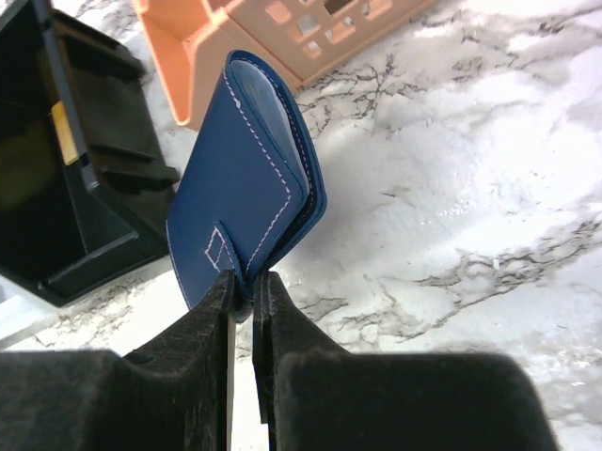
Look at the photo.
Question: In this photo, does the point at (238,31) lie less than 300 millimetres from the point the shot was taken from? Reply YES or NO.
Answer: YES

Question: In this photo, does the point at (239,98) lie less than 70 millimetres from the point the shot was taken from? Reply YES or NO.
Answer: NO

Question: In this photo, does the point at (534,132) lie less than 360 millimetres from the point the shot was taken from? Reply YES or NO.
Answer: YES

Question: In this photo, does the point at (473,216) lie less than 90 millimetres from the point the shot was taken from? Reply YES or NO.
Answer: NO

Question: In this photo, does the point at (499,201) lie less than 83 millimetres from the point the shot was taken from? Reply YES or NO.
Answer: NO

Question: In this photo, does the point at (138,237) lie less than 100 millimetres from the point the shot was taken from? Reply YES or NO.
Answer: NO

